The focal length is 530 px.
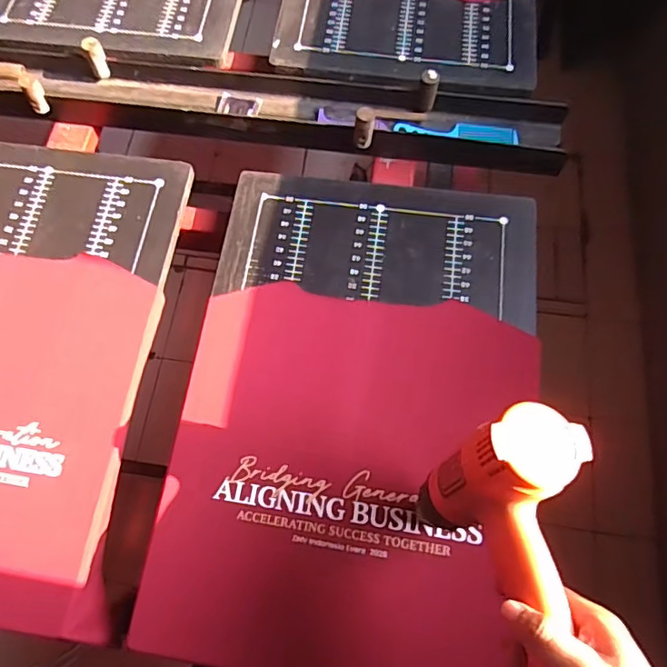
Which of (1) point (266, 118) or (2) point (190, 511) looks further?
(1) point (266, 118)

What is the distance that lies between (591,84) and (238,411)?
7.233 ft

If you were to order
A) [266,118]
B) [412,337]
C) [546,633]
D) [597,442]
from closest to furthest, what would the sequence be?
[546,633] < [412,337] < [266,118] < [597,442]

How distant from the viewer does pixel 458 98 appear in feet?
2.672

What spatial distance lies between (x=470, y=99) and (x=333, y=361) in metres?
0.464

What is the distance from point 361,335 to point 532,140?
0.401 metres

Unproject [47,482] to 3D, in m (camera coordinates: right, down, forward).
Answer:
(-0.320, 0.168, 0.561)

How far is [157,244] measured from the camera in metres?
0.690

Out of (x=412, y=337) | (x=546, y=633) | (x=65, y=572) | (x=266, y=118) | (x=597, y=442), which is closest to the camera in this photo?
(x=546, y=633)

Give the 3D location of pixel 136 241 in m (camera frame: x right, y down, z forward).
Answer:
(-0.262, -0.120, 0.691)

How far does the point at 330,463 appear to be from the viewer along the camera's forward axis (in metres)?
0.583

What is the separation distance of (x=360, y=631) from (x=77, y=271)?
21.31 inches

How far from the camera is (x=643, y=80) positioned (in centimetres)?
215.6

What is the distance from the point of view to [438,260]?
0.692 metres

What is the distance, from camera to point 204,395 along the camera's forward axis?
0.613m

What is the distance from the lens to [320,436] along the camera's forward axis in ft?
1.956

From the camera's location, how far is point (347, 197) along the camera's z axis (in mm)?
738

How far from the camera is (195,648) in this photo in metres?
0.511

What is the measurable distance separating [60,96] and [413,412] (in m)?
0.691

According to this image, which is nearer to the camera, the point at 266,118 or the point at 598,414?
the point at 266,118

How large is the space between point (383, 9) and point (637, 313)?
126.1 centimetres

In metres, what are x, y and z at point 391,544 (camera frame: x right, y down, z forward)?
(0.059, 0.224, 0.549)

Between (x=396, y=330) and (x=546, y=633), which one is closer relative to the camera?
(x=546, y=633)
